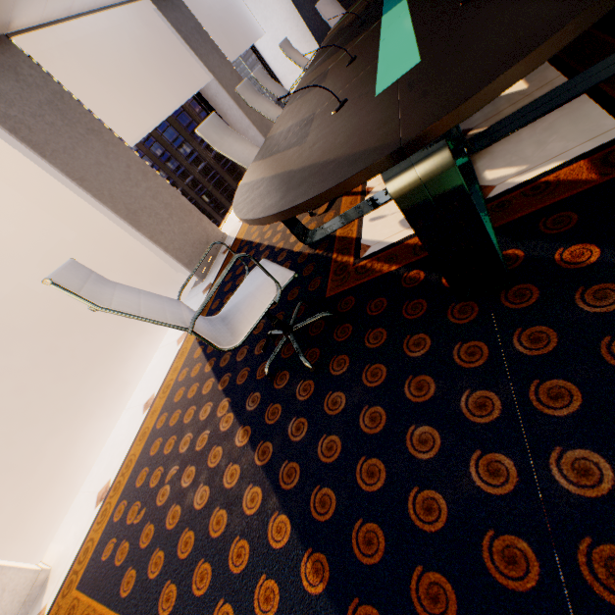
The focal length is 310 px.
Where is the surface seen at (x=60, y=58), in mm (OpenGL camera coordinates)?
(-43411, 43738, -55340)

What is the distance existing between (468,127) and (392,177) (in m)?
1.68

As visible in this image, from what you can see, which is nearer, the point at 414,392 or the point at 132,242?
the point at 414,392

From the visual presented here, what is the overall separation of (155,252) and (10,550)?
9.89ft

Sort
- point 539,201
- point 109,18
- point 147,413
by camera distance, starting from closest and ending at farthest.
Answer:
1. point 539,201
2. point 147,413
3. point 109,18

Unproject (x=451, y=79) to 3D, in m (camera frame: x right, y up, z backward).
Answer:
(0.43, 0.68, -0.93)

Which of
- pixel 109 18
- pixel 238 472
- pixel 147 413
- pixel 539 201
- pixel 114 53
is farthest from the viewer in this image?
pixel 114 53

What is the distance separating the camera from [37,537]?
41514 millimetres

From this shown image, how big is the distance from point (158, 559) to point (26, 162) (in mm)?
3842

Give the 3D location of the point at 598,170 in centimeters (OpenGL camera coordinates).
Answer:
(121, 57, -130)

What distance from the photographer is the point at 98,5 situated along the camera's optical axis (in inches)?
167

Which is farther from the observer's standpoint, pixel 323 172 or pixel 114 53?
pixel 114 53

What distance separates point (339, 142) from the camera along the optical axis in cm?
129

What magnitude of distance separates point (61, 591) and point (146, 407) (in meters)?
1.28

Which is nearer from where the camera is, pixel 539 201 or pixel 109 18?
pixel 539 201

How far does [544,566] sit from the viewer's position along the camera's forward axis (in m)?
0.75

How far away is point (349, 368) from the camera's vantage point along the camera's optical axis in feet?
5.09

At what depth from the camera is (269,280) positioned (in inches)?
65.9

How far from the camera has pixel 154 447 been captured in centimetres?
237

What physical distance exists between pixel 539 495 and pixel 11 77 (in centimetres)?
514

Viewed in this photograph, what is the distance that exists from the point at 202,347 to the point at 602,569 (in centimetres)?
274

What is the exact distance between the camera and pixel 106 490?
97.5 inches

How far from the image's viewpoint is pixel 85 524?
238 centimetres
